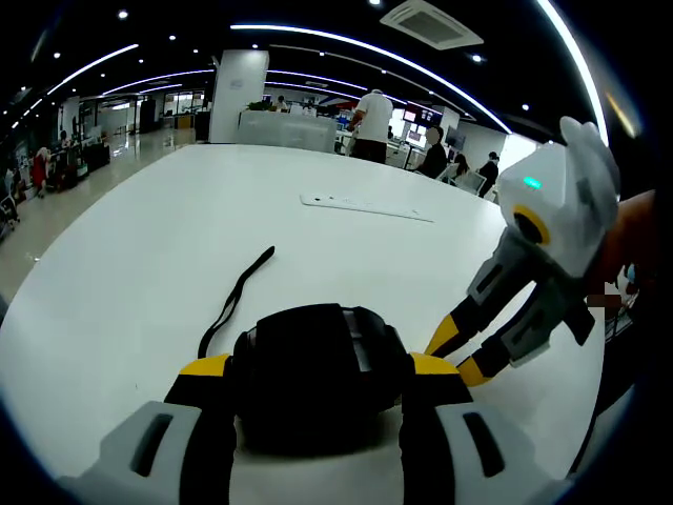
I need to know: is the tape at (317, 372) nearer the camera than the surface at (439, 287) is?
Yes.
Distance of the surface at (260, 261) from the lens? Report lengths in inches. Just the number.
8.7
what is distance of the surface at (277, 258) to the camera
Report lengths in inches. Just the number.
9.5
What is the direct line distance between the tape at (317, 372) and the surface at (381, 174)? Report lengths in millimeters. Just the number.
822
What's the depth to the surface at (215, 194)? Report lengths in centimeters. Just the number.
34.7
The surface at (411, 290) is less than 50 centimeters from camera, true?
Yes.
